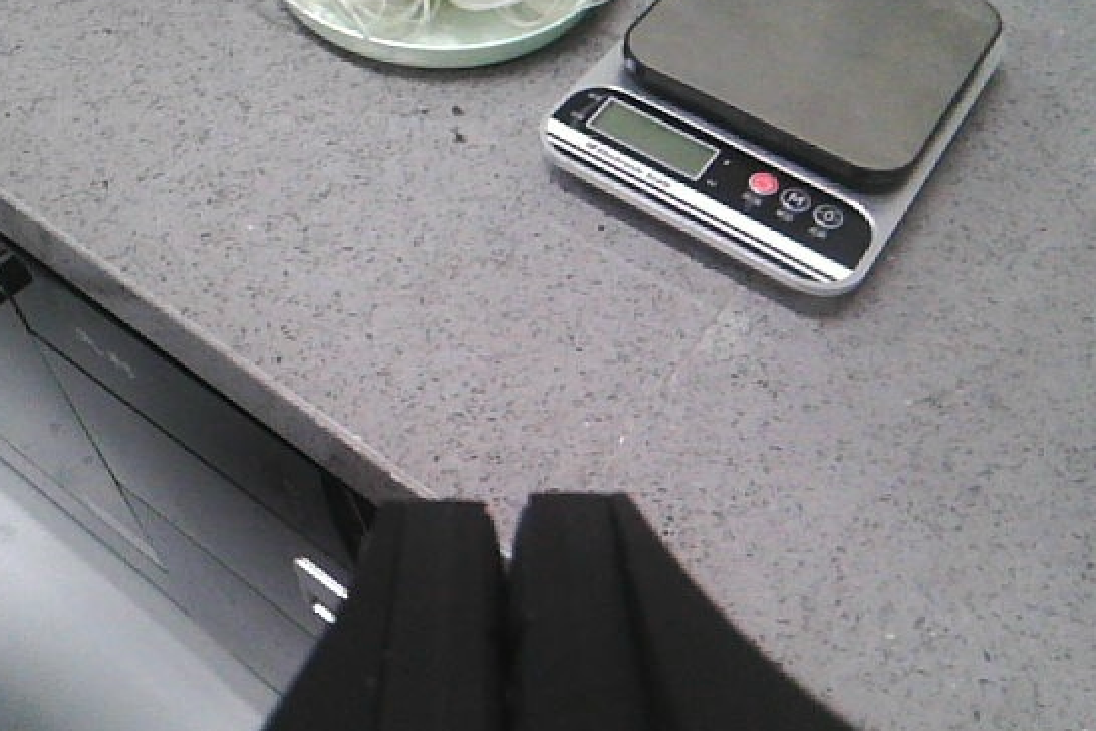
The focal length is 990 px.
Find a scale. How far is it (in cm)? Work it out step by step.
Location: (777, 107)
Endpoints: (642, 16), (932, 168)
Apparent size = √((932 − 642)² + (168 − 16)²) = 327 px
Physical size ≈ 14.1 cm
Depth = focal length × physical size ÷ apparent size = 990 × 14.1 ÷ 327 = 42.7 cm
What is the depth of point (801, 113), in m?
0.416
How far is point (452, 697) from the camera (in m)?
0.078
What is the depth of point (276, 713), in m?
0.077
